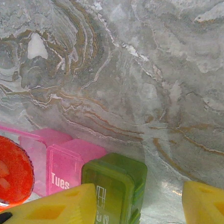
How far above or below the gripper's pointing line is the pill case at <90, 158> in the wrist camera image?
up by 9 mm
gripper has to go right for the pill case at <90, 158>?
no
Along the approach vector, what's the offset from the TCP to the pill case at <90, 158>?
about 14 mm
